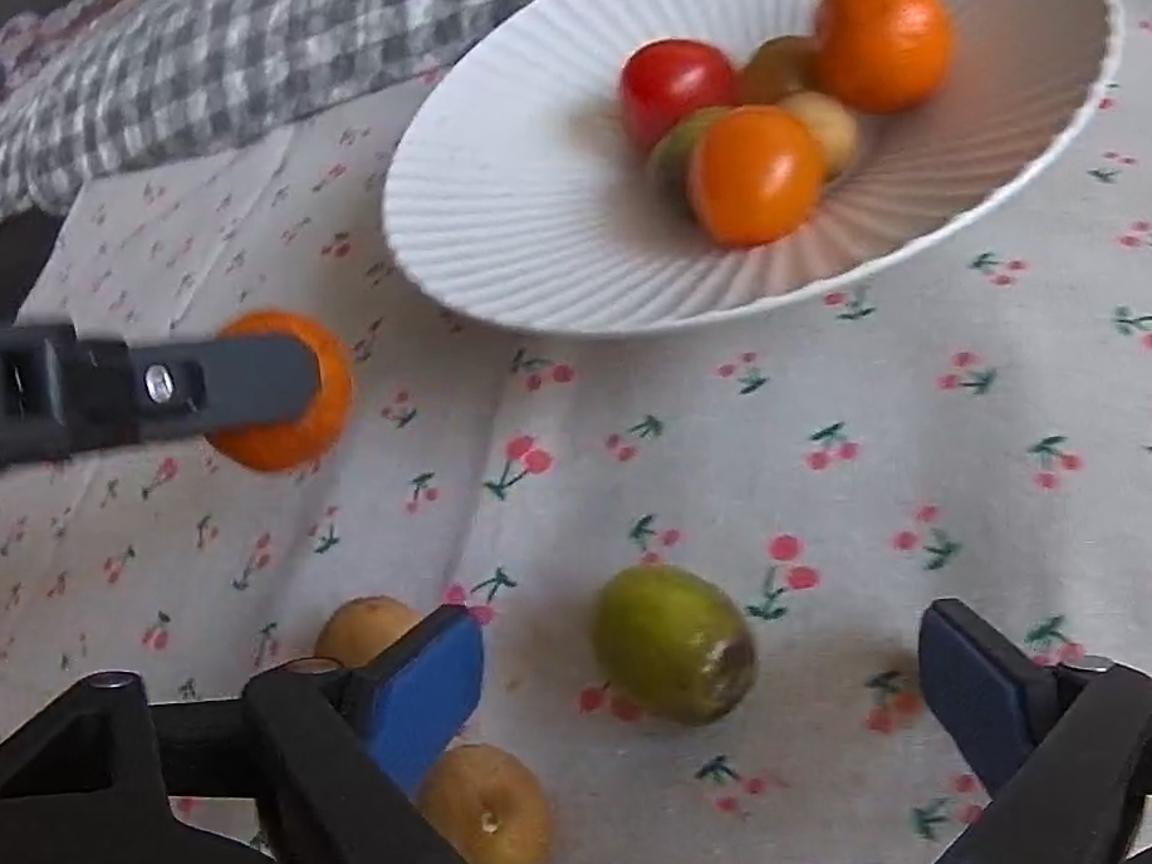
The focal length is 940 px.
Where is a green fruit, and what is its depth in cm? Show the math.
Position in the image: (671, 638)
Edges: (605, 587), (740, 698)
Apparent size = √((740 − 605)² + (698 − 587)²) = 175 px
Physical size ≈ 3.2 cm
Depth = focal length × physical size / apparent size = 940 × 3.2 / 175 = 17.2 cm
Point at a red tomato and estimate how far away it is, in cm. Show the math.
Position in the image: (671, 78)
Edges: (619, 112), (725, 55)
Apparent size = √((725 − 619)² + (112 − 55)²) = 120 px
Physical size ≈ 3.6 cm
Depth = focal length × physical size / apparent size = 940 × 3.6 / 120 = 28.2 cm
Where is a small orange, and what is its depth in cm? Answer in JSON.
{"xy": [880, 20], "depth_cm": 23.1}
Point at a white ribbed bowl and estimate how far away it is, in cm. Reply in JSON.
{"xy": [524, 207], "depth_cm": 26.9}
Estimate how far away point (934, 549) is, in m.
0.180
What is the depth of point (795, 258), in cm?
21.1
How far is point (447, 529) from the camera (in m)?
0.226
